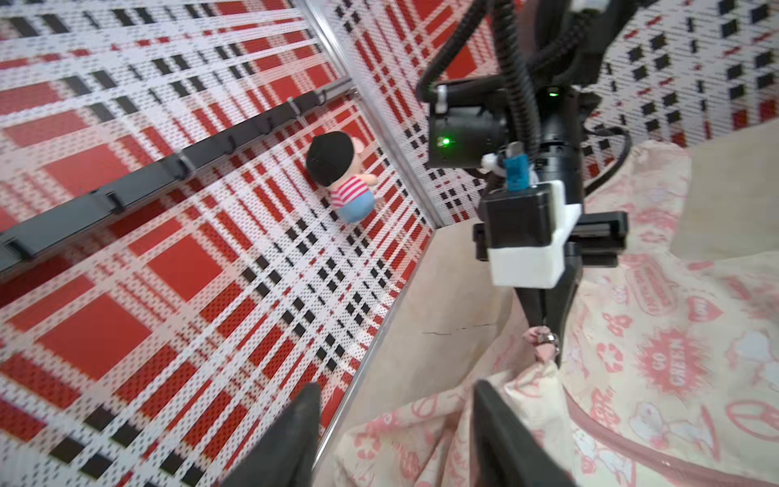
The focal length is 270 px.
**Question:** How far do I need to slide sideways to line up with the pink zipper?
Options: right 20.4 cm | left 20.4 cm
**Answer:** right 20.4 cm

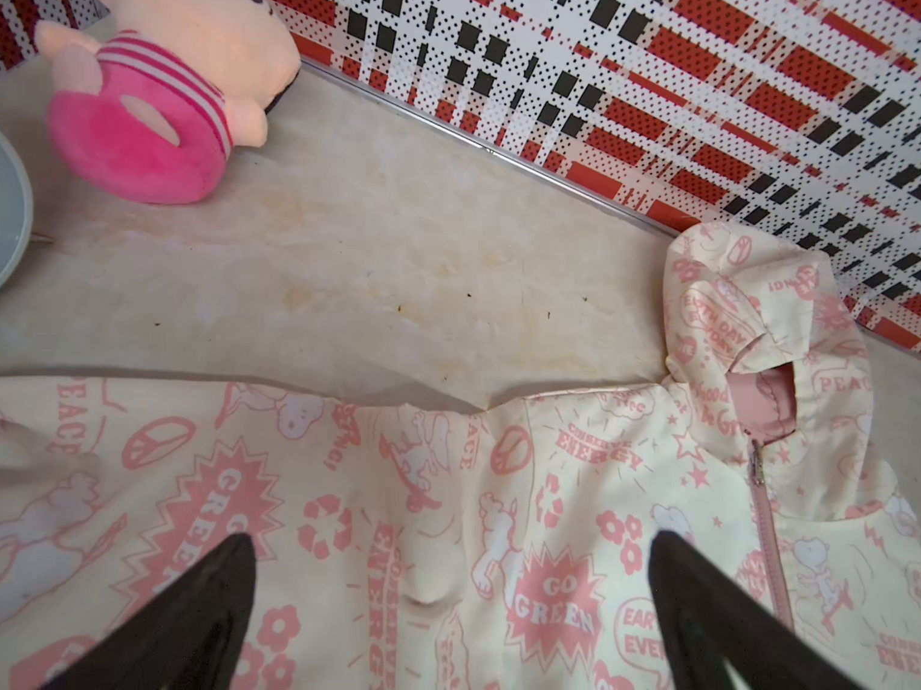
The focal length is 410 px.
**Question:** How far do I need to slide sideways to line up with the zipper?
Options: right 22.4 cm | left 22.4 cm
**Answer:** right 22.4 cm

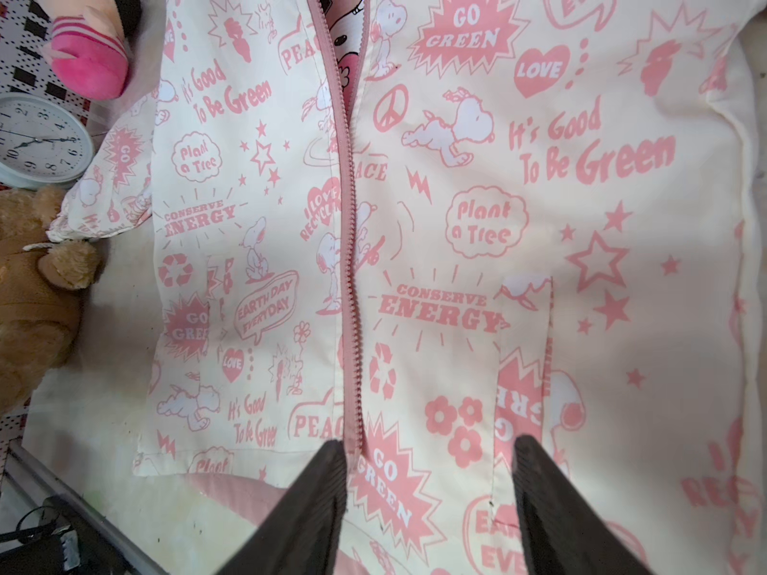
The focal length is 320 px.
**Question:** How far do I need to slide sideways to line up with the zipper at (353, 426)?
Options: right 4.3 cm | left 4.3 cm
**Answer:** left 4.3 cm

